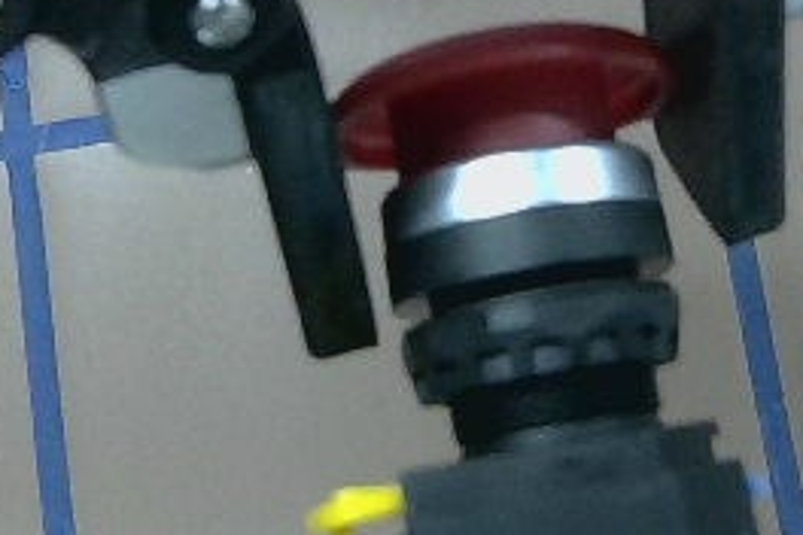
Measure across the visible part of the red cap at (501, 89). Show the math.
Actual span ≈ 1.2 cm
Edges: (489, 28), (514, 150)
Span in pixels = √((514 - 489)² + (150 - 28)²) = 125 px
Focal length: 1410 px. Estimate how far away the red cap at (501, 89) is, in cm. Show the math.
Depth = focal length × actual span / span in pixels = 1410 × 1.2 / 125 = 13.5 cm
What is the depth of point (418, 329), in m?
0.138
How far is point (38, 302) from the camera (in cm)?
47.9
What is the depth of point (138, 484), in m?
0.468
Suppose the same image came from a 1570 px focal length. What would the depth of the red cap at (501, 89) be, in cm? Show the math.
Depth = focal length × actual span / span in pixels = 1570 × 1.2 / 125 = 15.1 cm
